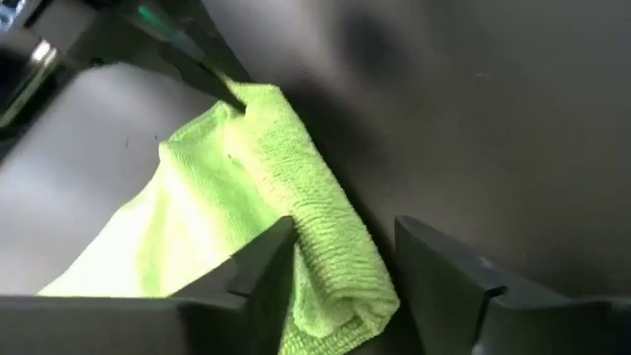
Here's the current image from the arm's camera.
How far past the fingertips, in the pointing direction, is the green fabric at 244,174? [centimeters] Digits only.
5.3
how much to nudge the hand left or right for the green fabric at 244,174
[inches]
left: 1.8
